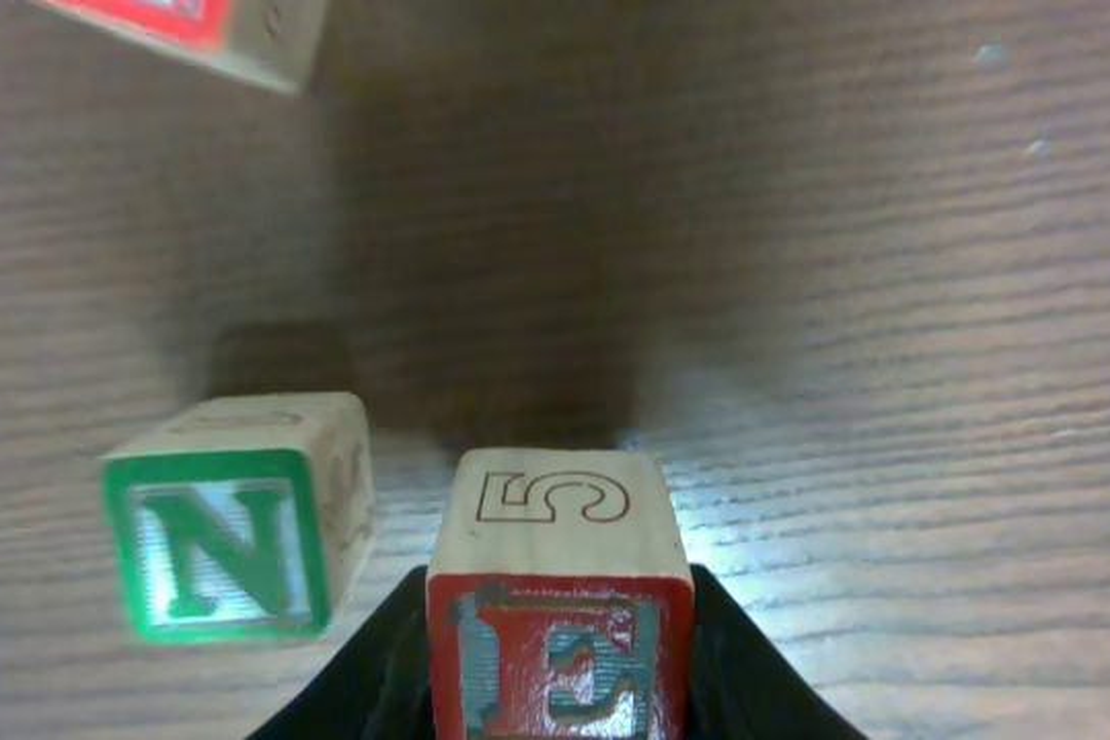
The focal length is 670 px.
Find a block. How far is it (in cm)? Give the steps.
Location: (562, 595)
Edges: (428, 594), (691, 594)
Size in pixels = 691 − 428 = 263 px
True size ≈ 2.9 cm
Distance = focal length × true size ÷ size in pixels = 670 × 2.9 ÷ 263 = 7.4 cm
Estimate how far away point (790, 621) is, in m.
0.13
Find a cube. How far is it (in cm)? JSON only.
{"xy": [245, 38], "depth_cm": 8.4}
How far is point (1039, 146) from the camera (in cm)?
11.1
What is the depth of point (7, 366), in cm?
11.8
